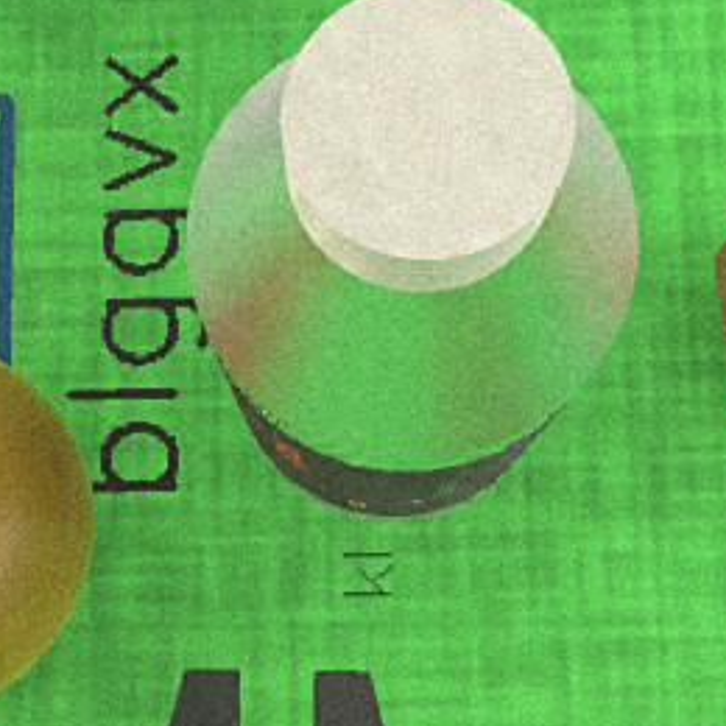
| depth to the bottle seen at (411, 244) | 144 millimetres |
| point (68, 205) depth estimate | 286 millimetres |
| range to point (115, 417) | 277 millimetres |
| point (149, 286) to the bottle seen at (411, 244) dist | 147 millimetres |
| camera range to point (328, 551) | 272 millimetres |
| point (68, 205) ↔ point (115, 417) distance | 45 millimetres |
